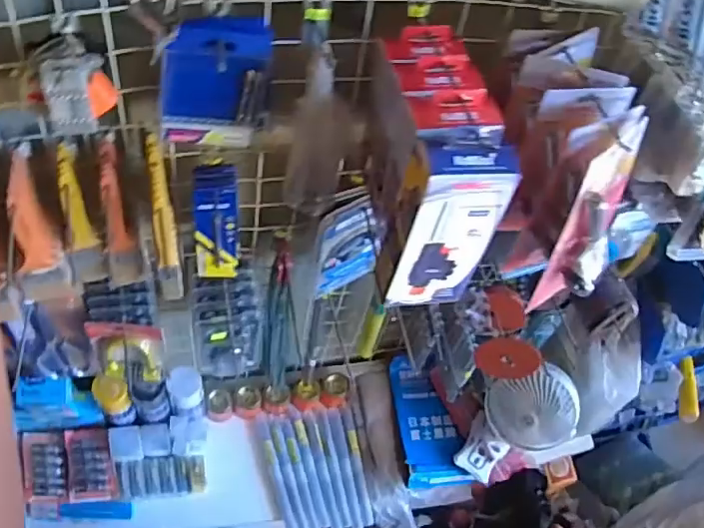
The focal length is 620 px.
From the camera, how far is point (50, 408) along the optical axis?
41.05 inches

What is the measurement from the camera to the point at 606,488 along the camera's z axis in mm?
1475

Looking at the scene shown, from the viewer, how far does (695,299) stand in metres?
1.04

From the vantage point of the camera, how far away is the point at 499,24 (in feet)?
2.17

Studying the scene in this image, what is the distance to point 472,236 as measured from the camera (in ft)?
1.95

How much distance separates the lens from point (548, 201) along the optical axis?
0.64 meters

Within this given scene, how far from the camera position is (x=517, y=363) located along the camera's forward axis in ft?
3.14

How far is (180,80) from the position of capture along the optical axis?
0.56 m

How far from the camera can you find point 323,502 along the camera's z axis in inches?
47.38
